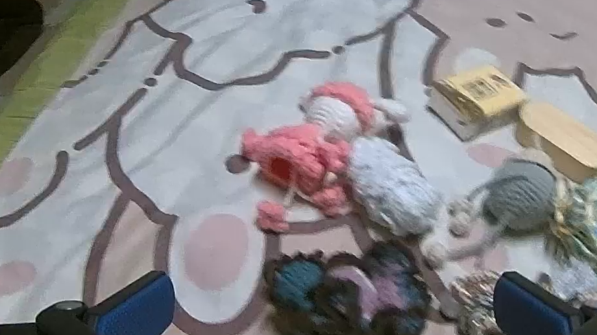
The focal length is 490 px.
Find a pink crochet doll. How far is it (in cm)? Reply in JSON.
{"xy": [304, 156], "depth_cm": 32.5}
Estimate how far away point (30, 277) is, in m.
0.283
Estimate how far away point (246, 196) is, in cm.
35.0
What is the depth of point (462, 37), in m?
0.494
